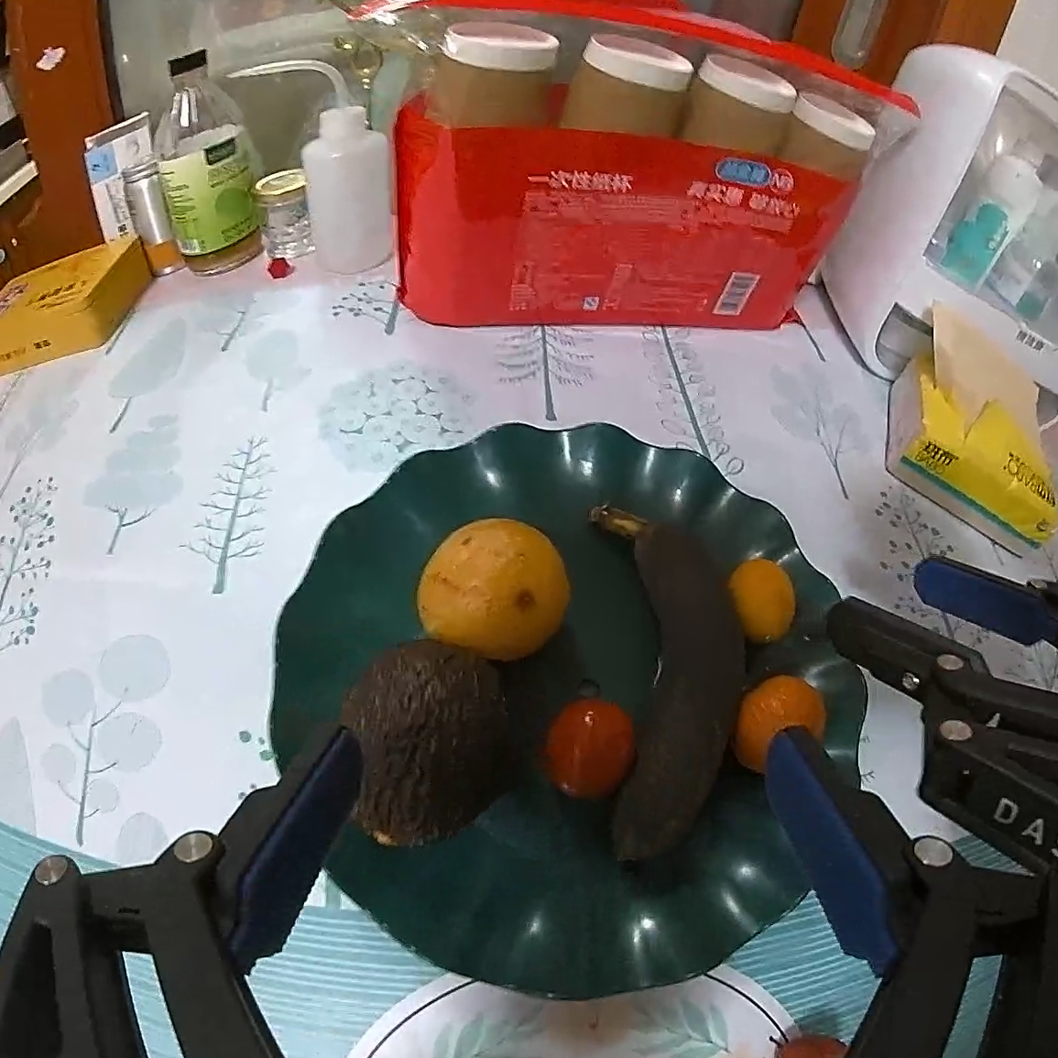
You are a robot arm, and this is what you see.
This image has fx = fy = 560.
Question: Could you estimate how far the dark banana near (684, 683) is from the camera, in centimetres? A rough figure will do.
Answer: That's 20 centimetres.

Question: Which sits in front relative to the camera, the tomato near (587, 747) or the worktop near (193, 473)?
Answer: The tomato sits closer.

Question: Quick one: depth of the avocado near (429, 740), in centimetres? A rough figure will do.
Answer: The depth is 16 centimetres.

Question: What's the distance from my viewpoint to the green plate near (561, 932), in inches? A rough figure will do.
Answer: It's 7 inches away.

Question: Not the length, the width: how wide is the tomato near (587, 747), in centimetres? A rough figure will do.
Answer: Around 3 centimetres, I'd say.

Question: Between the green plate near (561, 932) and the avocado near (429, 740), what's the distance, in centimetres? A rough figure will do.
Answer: I get 9 centimetres.

